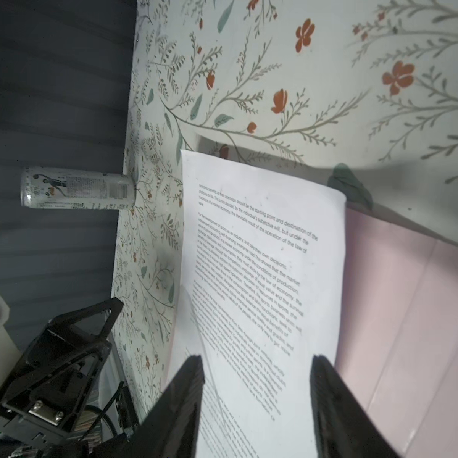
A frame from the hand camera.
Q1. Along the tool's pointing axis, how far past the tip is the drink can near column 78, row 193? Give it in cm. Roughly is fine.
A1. 30

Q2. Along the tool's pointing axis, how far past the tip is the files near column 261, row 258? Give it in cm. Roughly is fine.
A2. 10

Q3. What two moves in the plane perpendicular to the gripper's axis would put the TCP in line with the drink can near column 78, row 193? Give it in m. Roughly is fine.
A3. left: 0.26, then down: 0.05

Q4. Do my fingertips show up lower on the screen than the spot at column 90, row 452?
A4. no

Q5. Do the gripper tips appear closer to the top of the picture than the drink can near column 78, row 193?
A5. no

